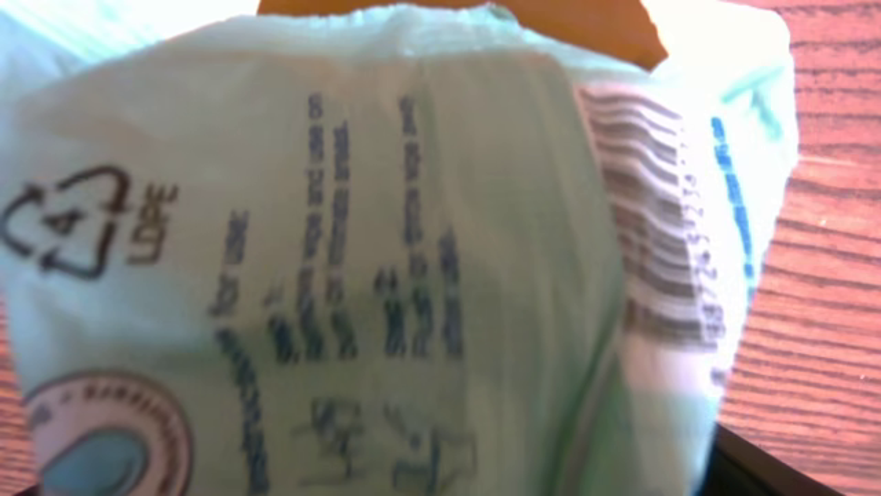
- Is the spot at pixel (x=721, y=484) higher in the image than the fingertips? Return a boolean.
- False
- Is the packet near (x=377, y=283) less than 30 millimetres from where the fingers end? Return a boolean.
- False
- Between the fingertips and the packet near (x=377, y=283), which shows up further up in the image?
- The packet near (x=377, y=283)
